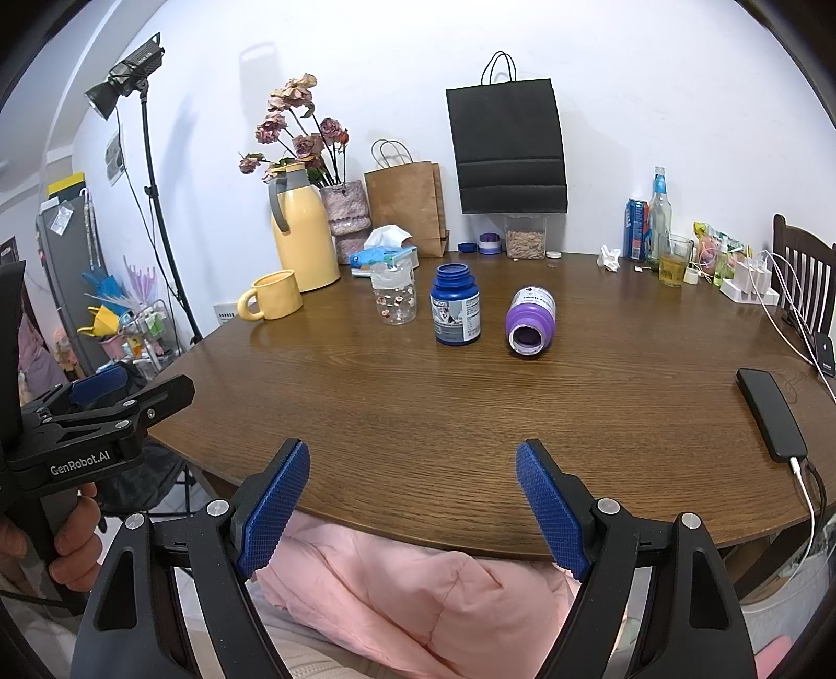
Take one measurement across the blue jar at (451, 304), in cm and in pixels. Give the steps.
Real size ≈ 6.2 cm
Endpoints: (430, 305), (479, 303)
Size in the image = sqrt((479 - 430)^2 + (305 - 303)^2) = 49 px
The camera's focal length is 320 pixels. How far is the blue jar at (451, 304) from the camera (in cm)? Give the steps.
Depth = focal length * real size / size in the image = 320 * 6.2 / 49 = 40.5 cm
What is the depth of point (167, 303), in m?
1.50
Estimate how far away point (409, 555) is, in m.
0.20
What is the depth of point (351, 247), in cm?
87.2
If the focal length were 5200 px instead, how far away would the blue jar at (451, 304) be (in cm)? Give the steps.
Depth = focal length * real size / size in the image = 5200 * 6.2 / 49 = 658.0 cm
